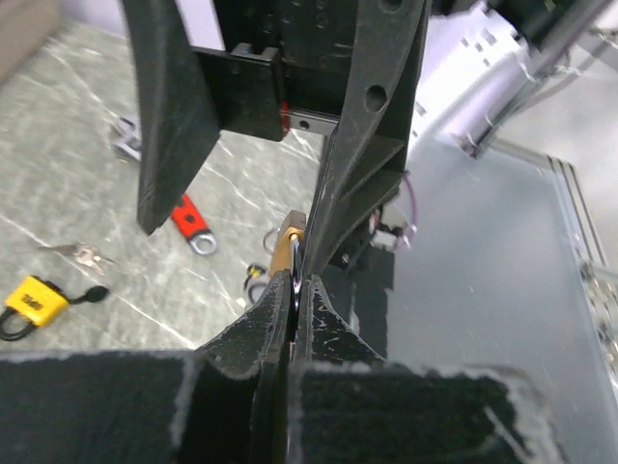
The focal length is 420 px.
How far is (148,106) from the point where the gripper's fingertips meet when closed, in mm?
106

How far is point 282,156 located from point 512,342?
460 millimetres

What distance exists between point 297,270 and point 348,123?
0.192 feet

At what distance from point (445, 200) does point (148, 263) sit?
50.8 centimetres

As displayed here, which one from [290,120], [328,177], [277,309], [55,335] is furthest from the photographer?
[55,335]

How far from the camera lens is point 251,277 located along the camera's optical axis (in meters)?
0.55

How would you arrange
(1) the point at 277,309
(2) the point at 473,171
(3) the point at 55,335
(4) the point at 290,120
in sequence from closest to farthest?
(1) the point at 277,309 < (4) the point at 290,120 < (3) the point at 55,335 < (2) the point at 473,171

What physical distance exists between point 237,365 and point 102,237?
1.674ft

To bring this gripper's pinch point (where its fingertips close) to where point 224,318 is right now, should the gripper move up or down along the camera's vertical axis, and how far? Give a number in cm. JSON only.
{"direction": "down", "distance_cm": 8.7}

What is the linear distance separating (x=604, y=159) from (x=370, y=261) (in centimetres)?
78.1

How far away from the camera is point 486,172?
2.726 feet

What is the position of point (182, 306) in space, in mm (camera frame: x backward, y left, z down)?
(-502, 152, 90)

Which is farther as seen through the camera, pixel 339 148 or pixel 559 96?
pixel 559 96

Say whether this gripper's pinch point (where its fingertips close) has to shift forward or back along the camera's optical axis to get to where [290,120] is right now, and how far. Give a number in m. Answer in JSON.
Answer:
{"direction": "forward", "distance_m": 0.075}

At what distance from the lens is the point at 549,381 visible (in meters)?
0.60

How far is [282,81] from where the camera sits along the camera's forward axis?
8.19 inches

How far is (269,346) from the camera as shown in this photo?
0.08 m

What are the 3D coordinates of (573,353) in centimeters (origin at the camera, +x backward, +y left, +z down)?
(-64.4, -41.9, 19.2)

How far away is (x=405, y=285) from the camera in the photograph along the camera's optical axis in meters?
0.61

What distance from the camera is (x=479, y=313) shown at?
2.061 feet

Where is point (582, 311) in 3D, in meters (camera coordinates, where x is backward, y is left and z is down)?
(-0.701, -0.472, 0.137)

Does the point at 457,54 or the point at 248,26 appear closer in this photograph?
the point at 248,26

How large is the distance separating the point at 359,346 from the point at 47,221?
53.8 cm

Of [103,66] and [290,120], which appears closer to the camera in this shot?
[290,120]

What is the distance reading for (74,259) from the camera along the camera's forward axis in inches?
19.48

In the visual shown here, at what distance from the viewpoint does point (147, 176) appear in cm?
19.0

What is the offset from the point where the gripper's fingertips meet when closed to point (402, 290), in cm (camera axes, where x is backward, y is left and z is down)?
(-45.8, -13.9, 6.7)
